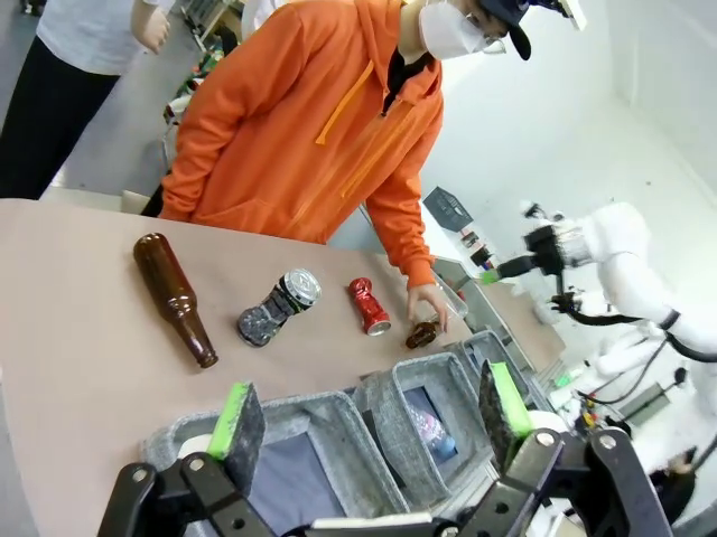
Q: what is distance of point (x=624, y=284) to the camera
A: 622 millimetres
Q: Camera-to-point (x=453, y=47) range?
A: 630 millimetres
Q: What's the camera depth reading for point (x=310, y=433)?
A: 529 millimetres
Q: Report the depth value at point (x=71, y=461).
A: 287 millimetres
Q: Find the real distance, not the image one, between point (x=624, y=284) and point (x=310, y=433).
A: 587 millimetres
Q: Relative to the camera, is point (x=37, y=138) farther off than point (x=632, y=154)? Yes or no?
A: no
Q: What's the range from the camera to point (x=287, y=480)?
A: 458 millimetres
